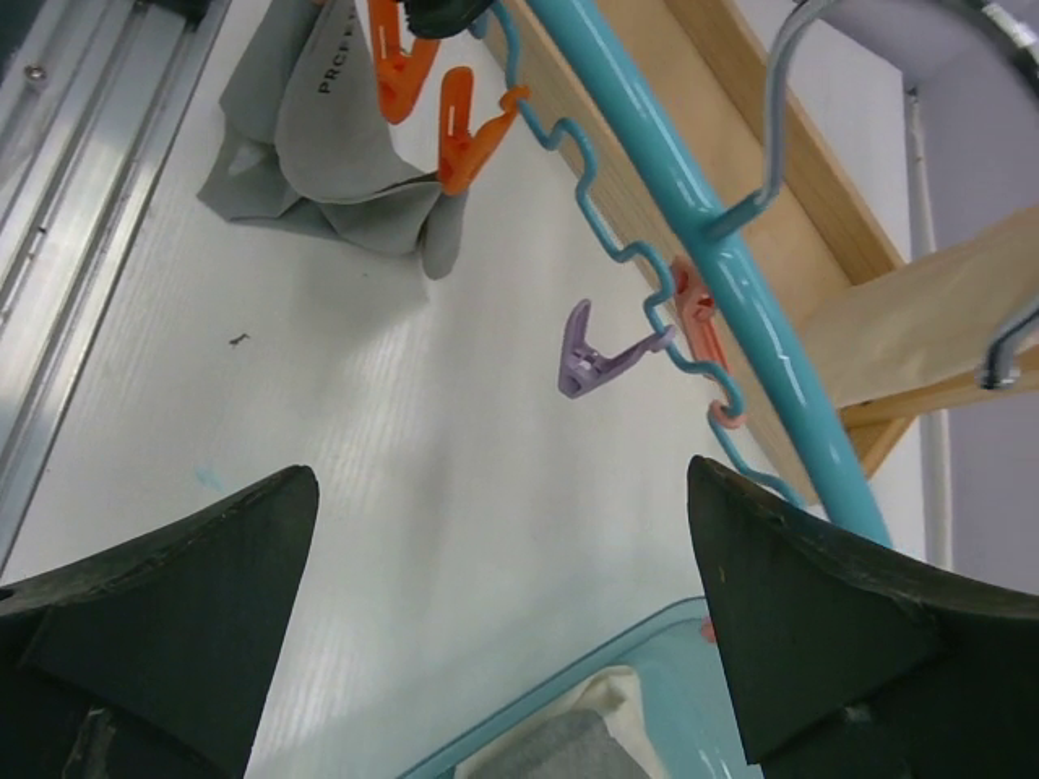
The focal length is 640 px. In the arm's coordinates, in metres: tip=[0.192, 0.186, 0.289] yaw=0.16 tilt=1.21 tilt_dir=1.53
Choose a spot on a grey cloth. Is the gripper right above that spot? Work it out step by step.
Grey cloth: at (572, 747)
Spot straight below the gripper: (314, 543)
Gap right in the image ≈ 0.148 m
Gap up in the image ≈ -0.118 m
Image right, in the arm's axes = (cos(yaw), sin(yaw)) = (cos(0.16), sin(0.16)) = (0.987, 0.159)
Image up, in the arm's axes = (-sin(yaw), cos(yaw)) = (-0.159, 0.987)
Move = gap right × image right + gap up × image up = 0.148 × (0.987, 0.159) + (-0.118) × (-0.159, 0.987) = (0.165, -0.093) m
Target = tip + move = (0.192, 0.186) + (0.165, -0.093) = (0.357, 0.093) m
Distance to move = √(0.165² + (-0.093)²) = 0.189 m
Lined up (within 0.02 m)? 0.189 ≥ 0.02, so no
